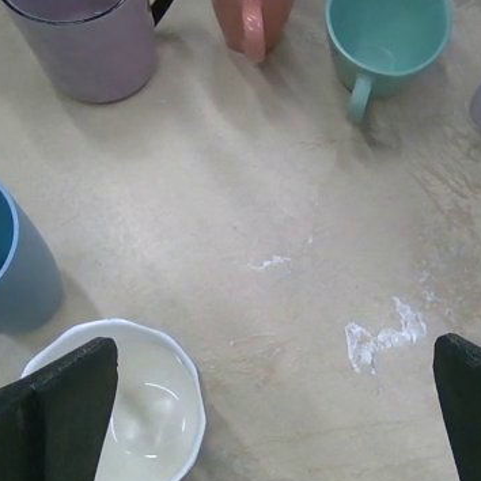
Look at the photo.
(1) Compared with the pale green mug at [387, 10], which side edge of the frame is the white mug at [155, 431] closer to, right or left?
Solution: Left
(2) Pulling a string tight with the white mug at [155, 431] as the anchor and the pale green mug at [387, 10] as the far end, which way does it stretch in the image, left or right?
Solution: Right
